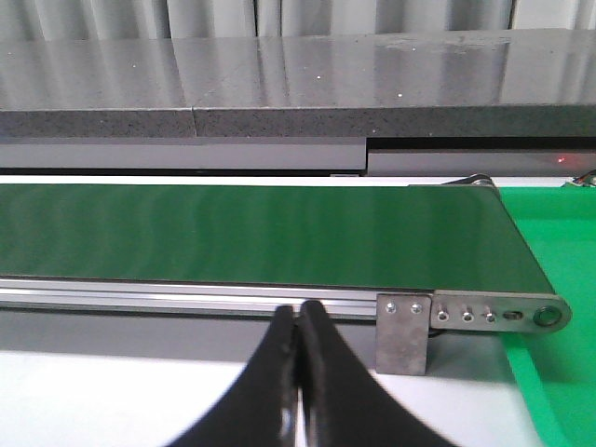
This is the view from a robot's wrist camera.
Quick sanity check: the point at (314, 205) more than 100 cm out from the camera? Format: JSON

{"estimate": false}

